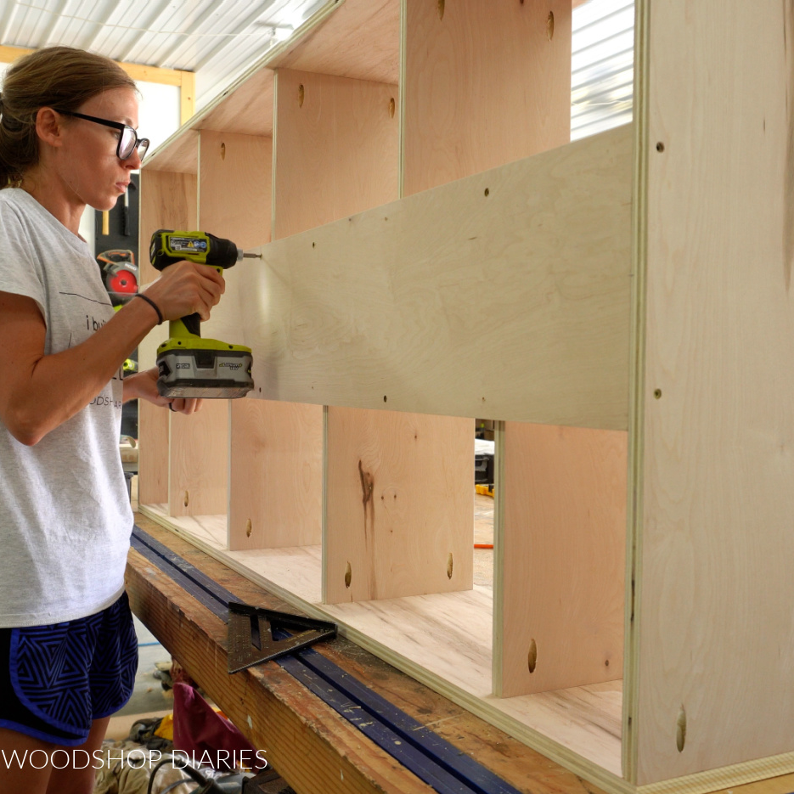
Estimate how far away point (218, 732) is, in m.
2.28
